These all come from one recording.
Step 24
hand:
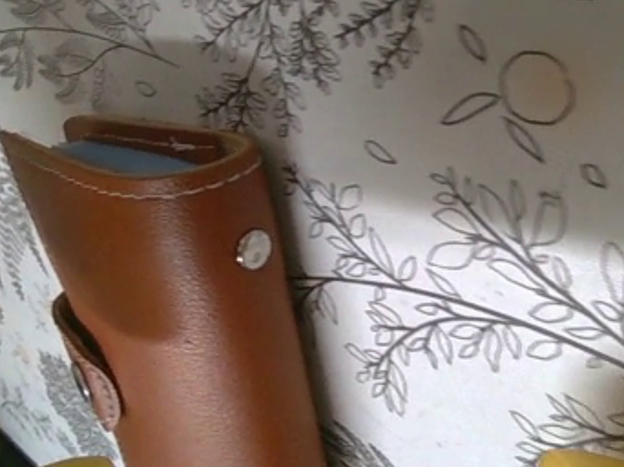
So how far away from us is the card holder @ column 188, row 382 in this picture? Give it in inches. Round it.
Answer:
5
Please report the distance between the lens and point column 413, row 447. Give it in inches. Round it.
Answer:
5
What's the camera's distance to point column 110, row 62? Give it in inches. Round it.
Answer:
6
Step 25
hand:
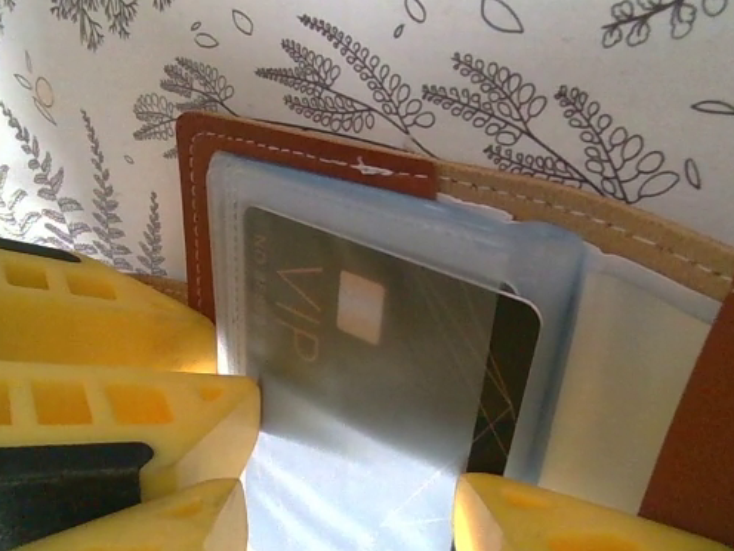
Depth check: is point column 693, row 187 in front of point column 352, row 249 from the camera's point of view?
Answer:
Yes.
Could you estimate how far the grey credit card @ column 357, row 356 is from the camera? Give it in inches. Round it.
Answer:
4
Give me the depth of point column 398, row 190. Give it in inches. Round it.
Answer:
4
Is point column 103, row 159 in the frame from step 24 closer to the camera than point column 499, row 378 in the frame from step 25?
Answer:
No.
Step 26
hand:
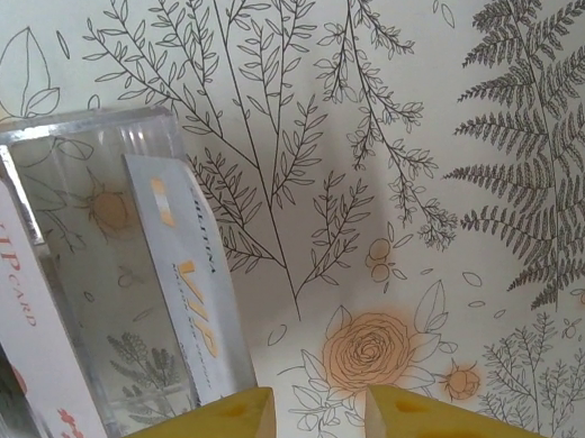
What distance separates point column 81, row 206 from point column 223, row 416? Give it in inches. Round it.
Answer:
4
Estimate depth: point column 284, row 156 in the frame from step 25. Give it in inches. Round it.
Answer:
4
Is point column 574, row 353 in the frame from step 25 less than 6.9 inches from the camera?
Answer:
Yes.
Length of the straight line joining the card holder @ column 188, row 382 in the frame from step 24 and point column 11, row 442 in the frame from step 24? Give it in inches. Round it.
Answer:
14
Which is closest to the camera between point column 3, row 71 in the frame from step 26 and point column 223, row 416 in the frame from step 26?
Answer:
point column 223, row 416 in the frame from step 26
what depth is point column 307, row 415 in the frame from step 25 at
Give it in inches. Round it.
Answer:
4
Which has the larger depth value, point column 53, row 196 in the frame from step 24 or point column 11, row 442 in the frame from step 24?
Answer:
point column 11, row 442 in the frame from step 24
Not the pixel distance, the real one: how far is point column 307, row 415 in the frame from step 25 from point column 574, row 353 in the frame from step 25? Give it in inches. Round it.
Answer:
2
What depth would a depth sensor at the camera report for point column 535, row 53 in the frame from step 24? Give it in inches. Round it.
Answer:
3
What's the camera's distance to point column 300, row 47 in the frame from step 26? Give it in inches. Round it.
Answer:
6
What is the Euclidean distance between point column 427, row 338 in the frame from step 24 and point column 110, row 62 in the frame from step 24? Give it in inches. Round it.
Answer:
3
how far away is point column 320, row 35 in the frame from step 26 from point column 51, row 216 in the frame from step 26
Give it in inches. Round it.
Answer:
4
